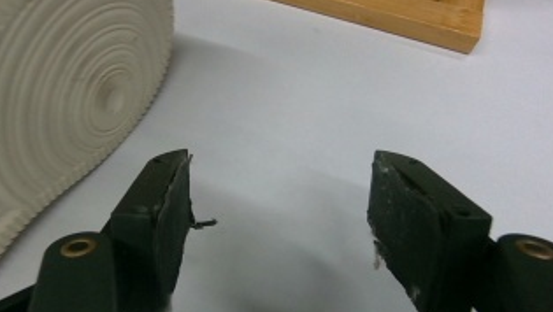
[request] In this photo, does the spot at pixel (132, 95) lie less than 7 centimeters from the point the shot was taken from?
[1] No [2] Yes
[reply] [1]
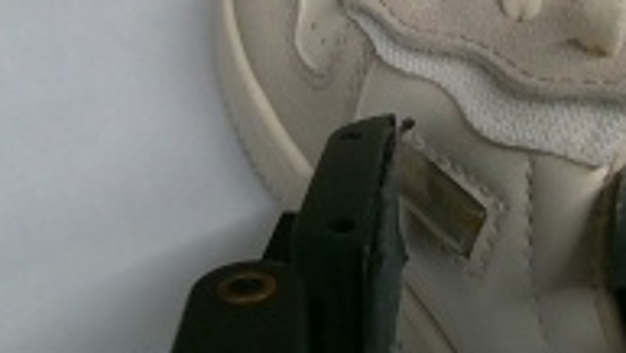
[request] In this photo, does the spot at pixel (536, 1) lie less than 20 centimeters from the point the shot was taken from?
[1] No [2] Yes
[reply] [2]
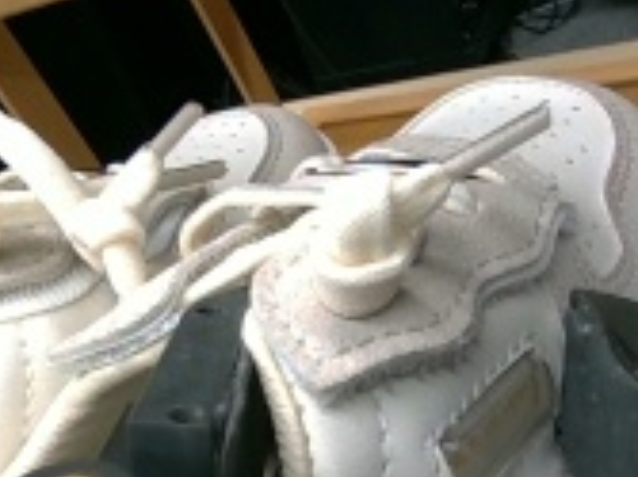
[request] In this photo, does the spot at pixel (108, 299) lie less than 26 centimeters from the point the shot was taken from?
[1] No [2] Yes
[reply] [2]
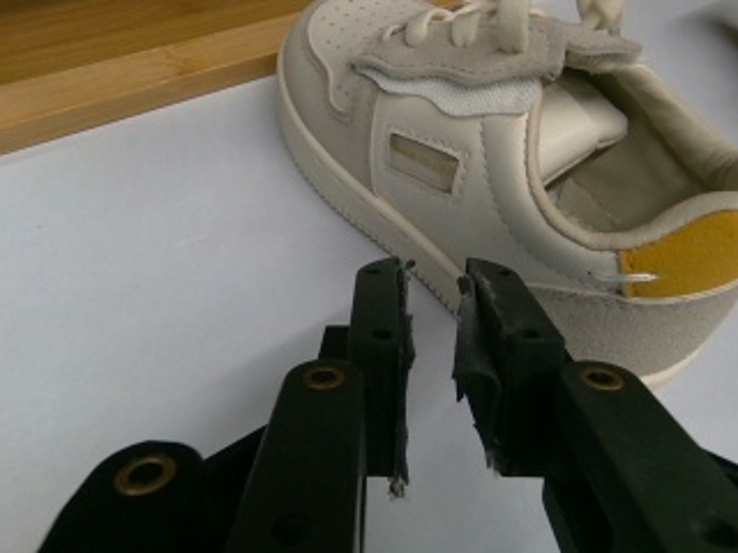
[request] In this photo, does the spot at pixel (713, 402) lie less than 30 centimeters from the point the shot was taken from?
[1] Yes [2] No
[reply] [1]
